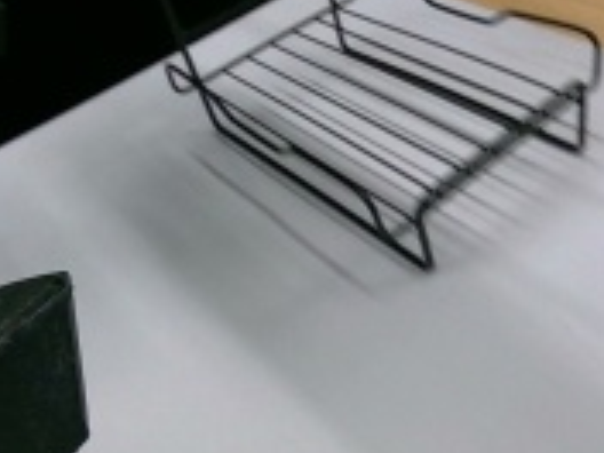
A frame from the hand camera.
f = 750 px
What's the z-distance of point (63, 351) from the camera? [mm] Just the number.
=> 89
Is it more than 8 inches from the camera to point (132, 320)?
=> yes
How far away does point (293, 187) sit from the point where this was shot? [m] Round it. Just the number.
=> 0.41
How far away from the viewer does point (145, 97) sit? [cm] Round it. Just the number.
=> 53
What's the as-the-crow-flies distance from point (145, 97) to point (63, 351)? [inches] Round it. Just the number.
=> 18
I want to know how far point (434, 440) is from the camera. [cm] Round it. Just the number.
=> 27
